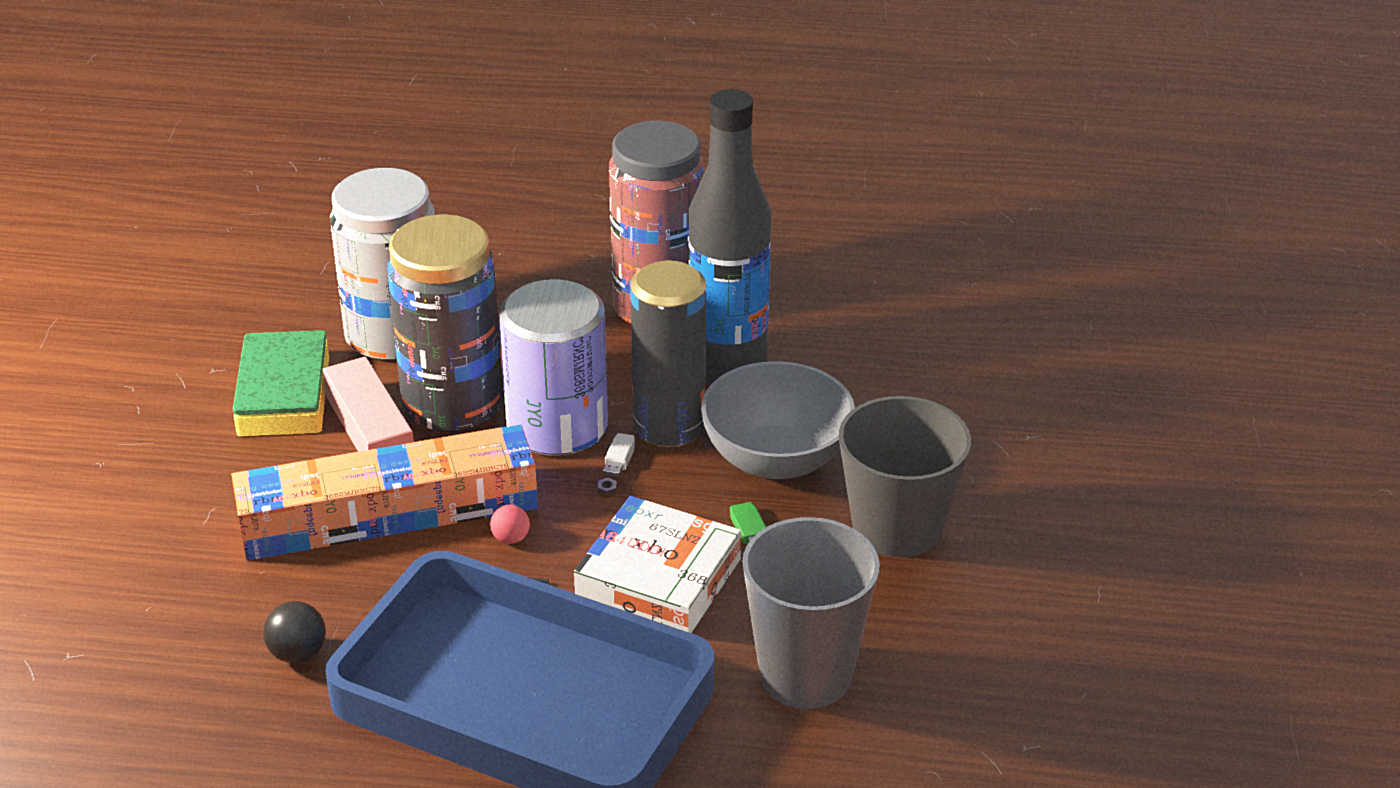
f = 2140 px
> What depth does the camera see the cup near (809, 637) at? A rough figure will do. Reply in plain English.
Maybe 4 feet.
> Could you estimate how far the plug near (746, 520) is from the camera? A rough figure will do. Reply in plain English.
Looks like 5 feet.
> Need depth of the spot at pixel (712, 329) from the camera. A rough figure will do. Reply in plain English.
Somewhere near 5 feet.
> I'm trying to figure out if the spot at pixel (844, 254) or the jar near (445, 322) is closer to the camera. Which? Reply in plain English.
The jar near (445, 322), by the look of it.
